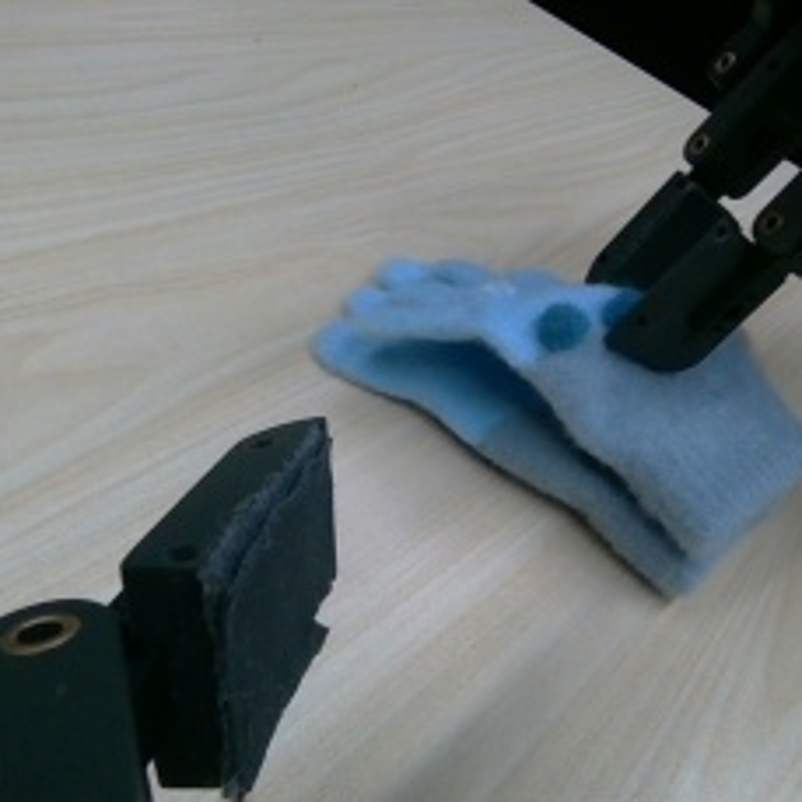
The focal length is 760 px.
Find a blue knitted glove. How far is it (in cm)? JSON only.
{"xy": [670, 453], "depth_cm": 18.4}
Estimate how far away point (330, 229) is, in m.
0.257
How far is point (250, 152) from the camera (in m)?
0.274
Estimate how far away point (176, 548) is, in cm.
6.8
